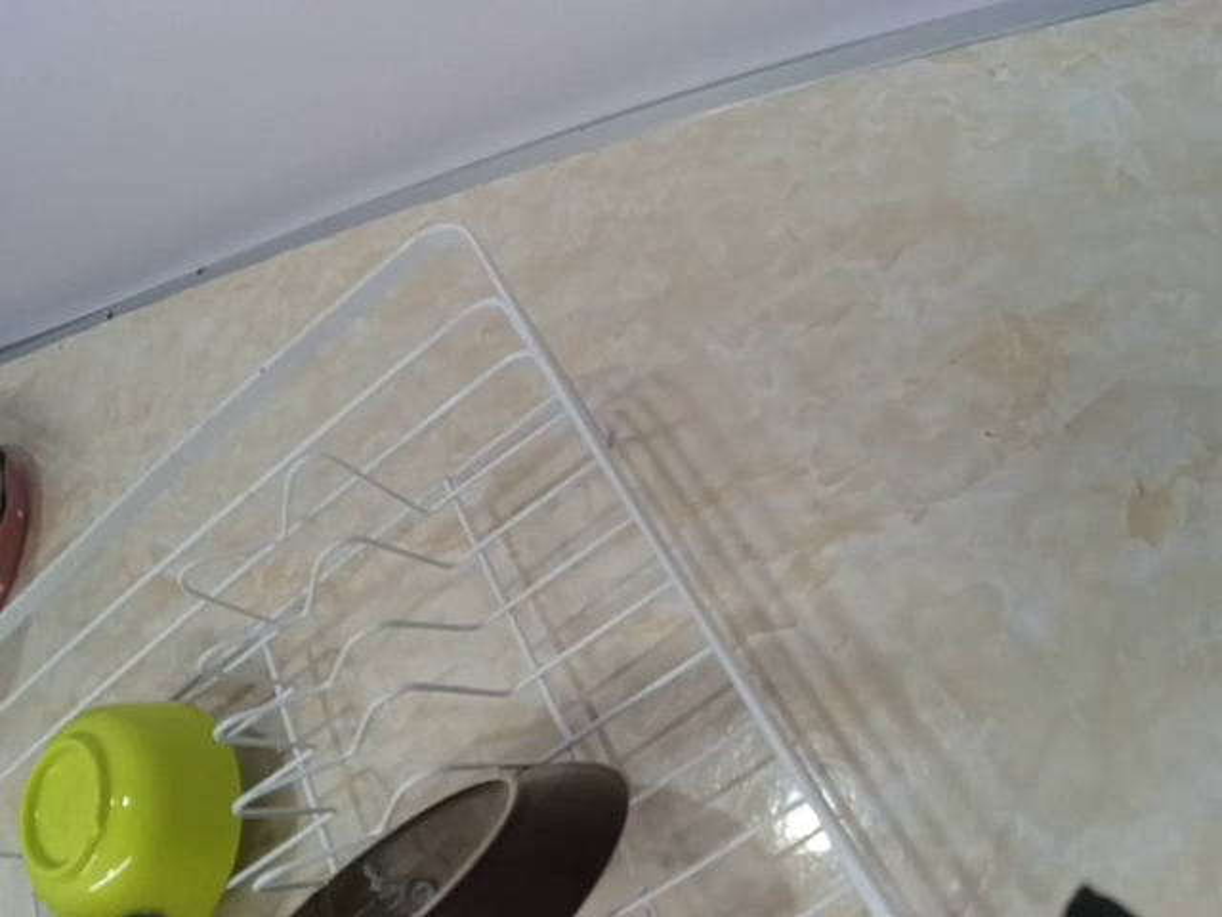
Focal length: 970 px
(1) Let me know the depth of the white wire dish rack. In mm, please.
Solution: Maybe 414 millimeters.
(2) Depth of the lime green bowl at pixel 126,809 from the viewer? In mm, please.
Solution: Looks like 343 millimeters.
